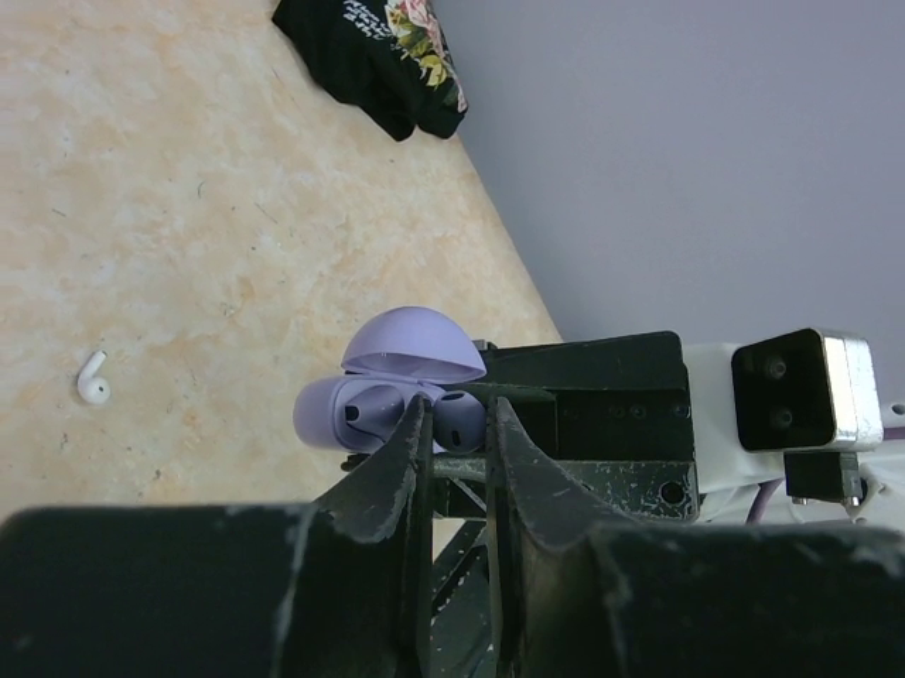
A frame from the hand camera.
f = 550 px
the white earbud at <92, 387> left-right relation to gripper	left
the lavender charging case at <410, 349> fingertip range	22 millimeters
the white earbud at <92, 387> offset from the gripper tips along pointing direction	99 millimeters
